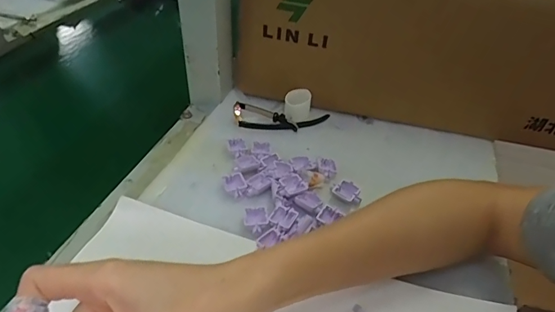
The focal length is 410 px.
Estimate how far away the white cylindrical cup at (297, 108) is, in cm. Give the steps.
Endpoints: (297, 88), (297, 122)
Real span ≈ 3.8 cm
Apparent span = 122 - 88 = 34 px
Depth = focal length * real span / apparent span = 410 * 3.8 / 34 = 45.8 cm
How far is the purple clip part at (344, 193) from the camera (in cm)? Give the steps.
Endpoints: (331, 190), (360, 190)
Real span ≈ 2.6 cm
Apparent span = 360 - 331 = 29 px
Depth = focal length * real span / apparent span = 410 * 2.6 / 29 = 36.8 cm
